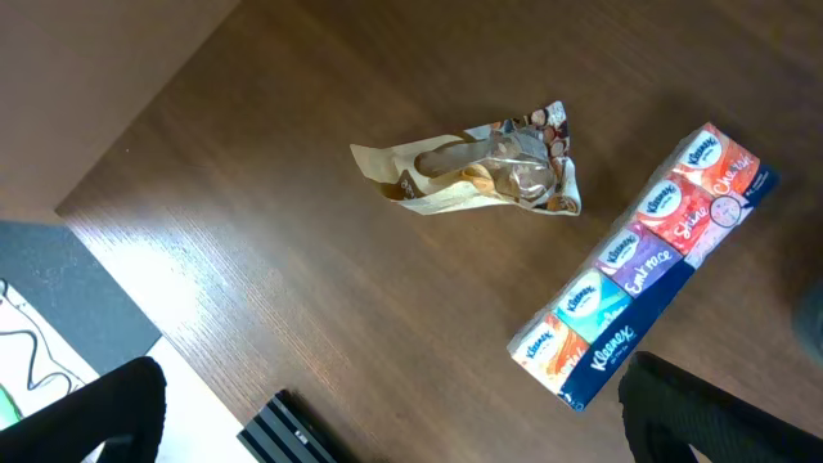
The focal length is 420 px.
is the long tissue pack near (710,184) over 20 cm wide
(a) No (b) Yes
a
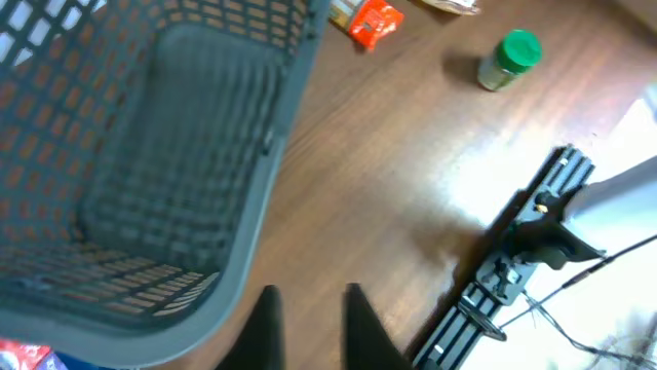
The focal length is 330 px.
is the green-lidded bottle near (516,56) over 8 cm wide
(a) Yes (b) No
b
